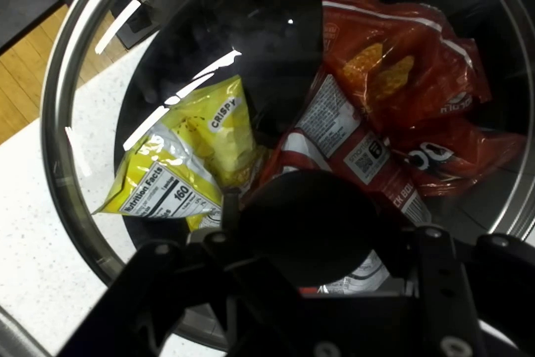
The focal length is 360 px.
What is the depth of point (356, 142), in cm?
23.7
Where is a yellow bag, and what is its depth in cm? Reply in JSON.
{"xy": [196, 155], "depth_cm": 21.7}
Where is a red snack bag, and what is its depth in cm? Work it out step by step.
Position in the image: (450, 152)
Edges: (449, 118), (472, 184)
Size in pixels = sqrt((472 - 449)^2 + (184 - 118)^2) = 70 px
True size ≈ 4.8 cm
Depth = focal length * true size / size in pixels = 360 * 4.8 / 70 = 24.7 cm
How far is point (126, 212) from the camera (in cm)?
23.5
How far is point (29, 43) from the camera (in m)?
1.097
